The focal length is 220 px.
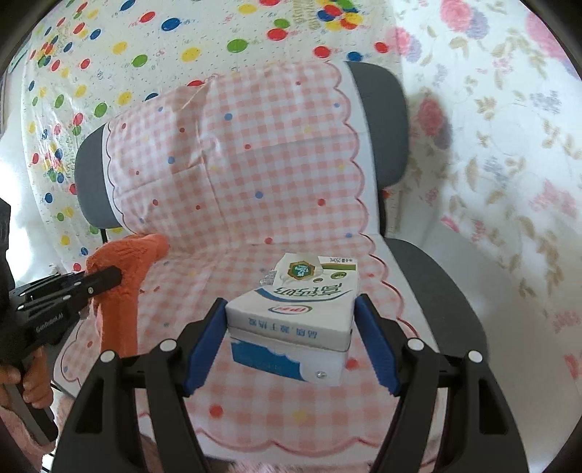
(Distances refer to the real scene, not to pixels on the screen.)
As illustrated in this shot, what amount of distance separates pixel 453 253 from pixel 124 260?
0.676 meters

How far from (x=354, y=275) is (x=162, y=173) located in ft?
1.321

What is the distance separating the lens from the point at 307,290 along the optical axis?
130 millimetres

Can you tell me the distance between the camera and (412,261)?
1.072 ft

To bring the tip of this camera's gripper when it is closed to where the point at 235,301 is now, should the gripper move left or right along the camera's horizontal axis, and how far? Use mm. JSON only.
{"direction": "left", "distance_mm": 30}

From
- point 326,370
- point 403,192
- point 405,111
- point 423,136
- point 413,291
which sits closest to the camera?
point 326,370

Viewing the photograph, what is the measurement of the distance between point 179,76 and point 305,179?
44.2 centimetres

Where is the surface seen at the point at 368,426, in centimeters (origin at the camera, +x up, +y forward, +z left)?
(-16.7, 14.7, -7.2)

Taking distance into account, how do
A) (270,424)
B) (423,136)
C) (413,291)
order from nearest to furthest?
(270,424)
(413,291)
(423,136)

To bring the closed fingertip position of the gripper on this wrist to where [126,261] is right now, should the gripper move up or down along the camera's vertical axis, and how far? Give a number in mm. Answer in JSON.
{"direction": "up", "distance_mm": 22}

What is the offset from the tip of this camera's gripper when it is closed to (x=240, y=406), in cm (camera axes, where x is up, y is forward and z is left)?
(-12.3, 4.7, 5.0)

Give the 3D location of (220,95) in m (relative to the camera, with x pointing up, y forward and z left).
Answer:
(0.281, 0.337, 0.131)

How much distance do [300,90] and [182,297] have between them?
1.332 ft

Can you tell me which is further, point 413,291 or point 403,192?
point 403,192

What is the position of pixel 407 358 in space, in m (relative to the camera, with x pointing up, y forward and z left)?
(-0.042, 0.067, -0.044)

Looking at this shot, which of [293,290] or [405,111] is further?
[405,111]

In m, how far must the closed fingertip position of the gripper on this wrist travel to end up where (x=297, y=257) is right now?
0.060

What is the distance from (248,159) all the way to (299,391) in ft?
1.189

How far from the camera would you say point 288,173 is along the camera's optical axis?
0.389 m

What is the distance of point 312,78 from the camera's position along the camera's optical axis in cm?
32.7

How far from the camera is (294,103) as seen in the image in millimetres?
342

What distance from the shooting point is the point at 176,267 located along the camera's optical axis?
390mm

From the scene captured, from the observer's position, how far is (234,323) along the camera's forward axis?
106 millimetres

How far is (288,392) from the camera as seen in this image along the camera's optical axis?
19.0 centimetres

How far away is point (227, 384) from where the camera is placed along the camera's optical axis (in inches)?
7.78

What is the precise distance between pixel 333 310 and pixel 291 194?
1.076 ft

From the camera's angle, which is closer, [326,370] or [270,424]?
[326,370]
